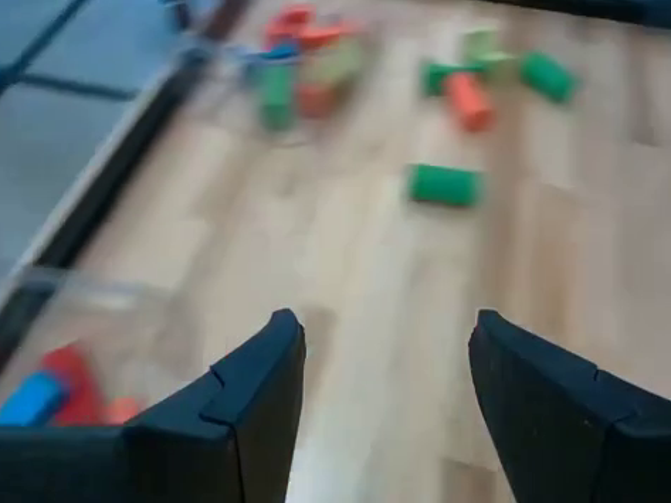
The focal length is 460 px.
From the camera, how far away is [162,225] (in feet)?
1.33

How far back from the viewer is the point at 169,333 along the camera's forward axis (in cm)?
35.3

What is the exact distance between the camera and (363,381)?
331 mm

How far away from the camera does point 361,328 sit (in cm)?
35.4

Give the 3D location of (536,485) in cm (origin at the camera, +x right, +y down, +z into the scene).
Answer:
(3.4, 3.9, 7.5)

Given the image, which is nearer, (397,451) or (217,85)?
(397,451)

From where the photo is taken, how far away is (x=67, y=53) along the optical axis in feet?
6.06

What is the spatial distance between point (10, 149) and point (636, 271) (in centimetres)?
187.8

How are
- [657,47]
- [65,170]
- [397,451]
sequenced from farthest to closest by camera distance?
[65,170], [657,47], [397,451]

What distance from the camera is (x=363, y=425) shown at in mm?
315

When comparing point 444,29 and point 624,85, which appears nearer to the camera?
point 624,85

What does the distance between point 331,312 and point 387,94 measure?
262 millimetres

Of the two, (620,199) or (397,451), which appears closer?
(397,451)

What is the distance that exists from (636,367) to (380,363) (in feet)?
0.62

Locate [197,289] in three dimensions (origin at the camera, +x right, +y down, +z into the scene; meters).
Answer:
(-0.111, 0.031, 0.373)

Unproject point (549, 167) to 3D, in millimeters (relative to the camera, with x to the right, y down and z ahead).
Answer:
(206, -80, 436)

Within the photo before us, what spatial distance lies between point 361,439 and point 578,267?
9.00 inches

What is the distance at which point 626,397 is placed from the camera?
0.06 m

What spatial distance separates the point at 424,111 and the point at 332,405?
12.37 inches

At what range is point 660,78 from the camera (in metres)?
0.50

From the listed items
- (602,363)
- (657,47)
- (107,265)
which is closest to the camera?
(602,363)

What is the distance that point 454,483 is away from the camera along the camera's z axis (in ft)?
0.97

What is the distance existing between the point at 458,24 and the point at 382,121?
0.20 metres
